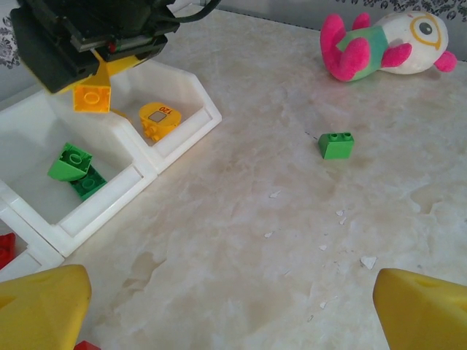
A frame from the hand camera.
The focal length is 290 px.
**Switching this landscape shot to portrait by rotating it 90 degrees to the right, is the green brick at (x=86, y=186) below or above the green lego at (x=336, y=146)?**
Above

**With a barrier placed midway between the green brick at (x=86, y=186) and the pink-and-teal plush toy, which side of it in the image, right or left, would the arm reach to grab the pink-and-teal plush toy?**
Right

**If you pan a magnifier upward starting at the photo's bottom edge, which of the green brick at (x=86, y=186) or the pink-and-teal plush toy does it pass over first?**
The green brick

